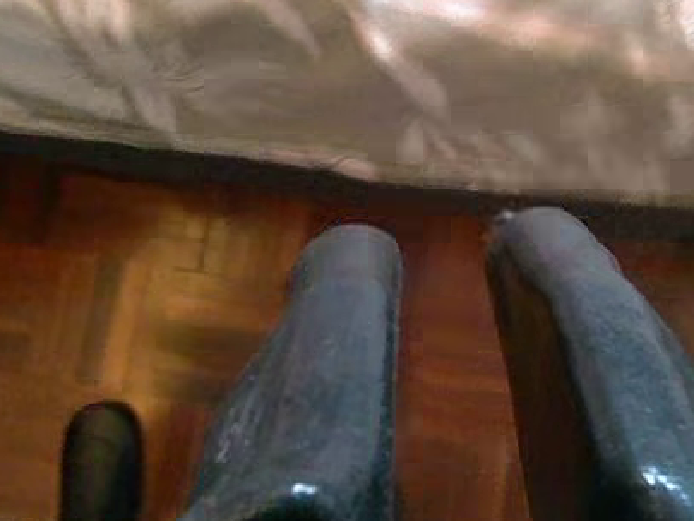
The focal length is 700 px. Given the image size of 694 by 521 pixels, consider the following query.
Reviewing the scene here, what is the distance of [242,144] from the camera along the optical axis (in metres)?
0.492

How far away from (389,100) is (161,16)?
128 millimetres

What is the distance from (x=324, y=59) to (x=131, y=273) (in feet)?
1.438

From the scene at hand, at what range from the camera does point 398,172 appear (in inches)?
19.30

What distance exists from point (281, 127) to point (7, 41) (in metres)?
0.157

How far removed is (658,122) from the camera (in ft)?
1.217

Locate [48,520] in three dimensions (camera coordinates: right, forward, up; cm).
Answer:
(-28.3, 70.4, -24.6)

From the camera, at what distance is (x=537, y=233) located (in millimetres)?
85

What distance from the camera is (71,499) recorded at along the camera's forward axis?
2.143ft

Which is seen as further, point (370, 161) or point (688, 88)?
point (370, 161)

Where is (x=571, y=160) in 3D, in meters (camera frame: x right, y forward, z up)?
(0.145, 0.430, 0.065)

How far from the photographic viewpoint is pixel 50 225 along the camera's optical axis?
729mm

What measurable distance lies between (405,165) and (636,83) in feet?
0.573

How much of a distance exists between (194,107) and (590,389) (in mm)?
399

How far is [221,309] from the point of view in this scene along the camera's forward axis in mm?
712

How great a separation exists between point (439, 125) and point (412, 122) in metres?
0.017

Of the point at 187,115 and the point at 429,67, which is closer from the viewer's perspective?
the point at 429,67

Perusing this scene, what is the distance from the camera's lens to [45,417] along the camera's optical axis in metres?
0.714

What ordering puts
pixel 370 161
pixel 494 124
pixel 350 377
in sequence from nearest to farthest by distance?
pixel 350 377
pixel 494 124
pixel 370 161

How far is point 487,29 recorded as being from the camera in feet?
1.031

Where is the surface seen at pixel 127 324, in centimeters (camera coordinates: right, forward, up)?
(-21.9, 71.7, -6.3)

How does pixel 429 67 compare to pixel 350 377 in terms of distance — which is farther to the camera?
pixel 429 67

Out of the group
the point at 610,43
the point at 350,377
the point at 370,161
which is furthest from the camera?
the point at 370,161
